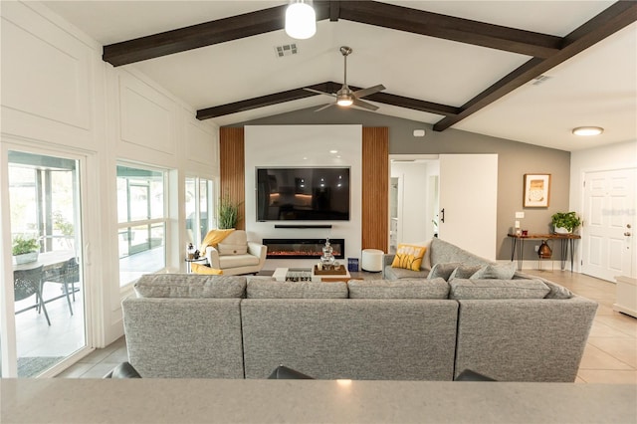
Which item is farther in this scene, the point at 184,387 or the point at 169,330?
the point at 169,330

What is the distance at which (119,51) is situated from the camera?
298 cm

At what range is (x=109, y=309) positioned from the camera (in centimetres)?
312

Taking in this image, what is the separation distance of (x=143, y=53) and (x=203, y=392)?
3.31 metres

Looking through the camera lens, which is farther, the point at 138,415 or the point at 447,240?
the point at 447,240

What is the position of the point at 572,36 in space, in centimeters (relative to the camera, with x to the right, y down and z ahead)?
(217, -150, 266)

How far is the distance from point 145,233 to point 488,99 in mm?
4840

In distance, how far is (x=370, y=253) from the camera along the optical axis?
582cm

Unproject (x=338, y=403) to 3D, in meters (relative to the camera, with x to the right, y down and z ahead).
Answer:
(0.04, 0.42, 0.68)

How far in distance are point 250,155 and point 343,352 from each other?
15.7 ft

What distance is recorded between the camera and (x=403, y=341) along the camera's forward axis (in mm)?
2068

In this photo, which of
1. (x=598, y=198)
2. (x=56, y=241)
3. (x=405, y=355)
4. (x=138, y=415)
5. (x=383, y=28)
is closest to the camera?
(x=138, y=415)

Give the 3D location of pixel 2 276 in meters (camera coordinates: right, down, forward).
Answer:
(-2.15, 0.44, 2.12)

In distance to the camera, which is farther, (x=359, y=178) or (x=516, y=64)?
(x=359, y=178)

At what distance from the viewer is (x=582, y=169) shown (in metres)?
5.88

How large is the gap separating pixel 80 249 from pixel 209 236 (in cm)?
242

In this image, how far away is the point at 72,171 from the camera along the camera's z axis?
2.79 m

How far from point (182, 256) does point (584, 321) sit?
468cm

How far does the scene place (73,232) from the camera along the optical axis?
280cm

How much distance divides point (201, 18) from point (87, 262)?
8.20 ft

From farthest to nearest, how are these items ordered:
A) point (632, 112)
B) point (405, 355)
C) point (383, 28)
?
1. point (632, 112)
2. point (383, 28)
3. point (405, 355)

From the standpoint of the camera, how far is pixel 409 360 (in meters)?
2.09

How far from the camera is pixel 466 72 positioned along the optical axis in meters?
3.90
